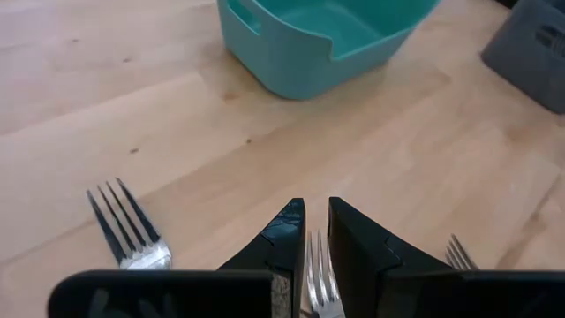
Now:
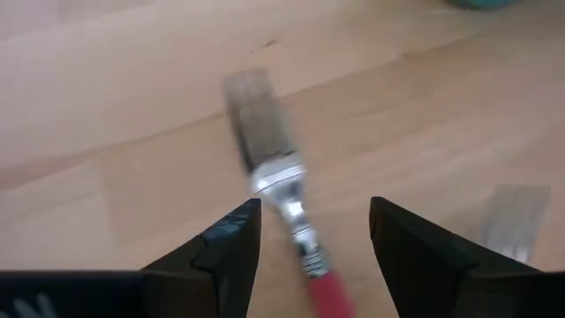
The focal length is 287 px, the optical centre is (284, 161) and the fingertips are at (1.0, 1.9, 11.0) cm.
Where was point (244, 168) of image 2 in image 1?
[115, 259]
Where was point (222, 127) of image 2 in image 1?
[92, 232]
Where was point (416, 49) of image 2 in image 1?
[256, 135]
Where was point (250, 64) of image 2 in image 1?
[115, 172]
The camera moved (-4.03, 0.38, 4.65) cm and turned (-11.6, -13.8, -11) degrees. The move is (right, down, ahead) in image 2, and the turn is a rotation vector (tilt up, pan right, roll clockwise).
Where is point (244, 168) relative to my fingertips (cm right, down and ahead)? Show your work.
Same point in image 1: (115, 259)
Lens distortion: small
Without the rotation = (115, 259) rotated by (11.6, 13.8, 11) degrees = (194, 168)
Disparity in x = 194 − 244 = -50 px
Pixels from centre = 194 − 284 = -90 px
Depth = (focal length × move right − pixels from centre × move ahead) / disparity = (287 × (-4.03) − (-90) × 4.65) / (-50) = (-1156.61 − (-418.5)) / (-50) = -738.11 / (-50) = 14.8 cm
Right of the camera = (x − centre x) × depth / focal length = (244 − 284) × 14.8 / 287 = -2.1 cm
Down from the camera = (y − centre y) × depth / focal length = (168 − 161) × 14.8 / 287 = 0.4 cm
From the fingertips = (right, down, depth) − fingertips = (-2.1, 0.4, 14.8) − (1.0, 1.9, 11.0) = (-3.1, -1.5, 3.8) cm
If I closed now, would that point be between the fingertips? no
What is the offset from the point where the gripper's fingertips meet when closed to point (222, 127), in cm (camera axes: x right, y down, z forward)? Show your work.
Same point in image 1: (92, 232)
Lens distortion: small
Without the rotation = (92, 232) rotated by (11.6, 13.8, 11) degrees = (178, 141)
Disparity in x = 178 − 222 = -44 px
Pixels from centre = 178 − 284 = -106 px
Depth = (focal length × move right − pixels from centre × move ahead) / disparity = (287 × (-4.03) − (-106) × 4.65) / (-44) = (-1156.61 − (-492.9)) / (-44) = -663.71 / (-44) = 15.1 cm
Right of the camera = (x − centre x) × depth / focal length = (222 − 284) × 15.1 / 287 = -3.3 cm
Down from the camera = (y − centre y) × depth / focal length = (127 − 161) × 15.1 / 287 = -1.8 cm
From the fingertips = (right, down, depth) − fingertips = (-3.3, -1.8, 15.1) − (1.0, 1.9, 11.0) = (-4.3, -3.7, 4.1) cm
If I closed now, would that point be between the fingertips? no
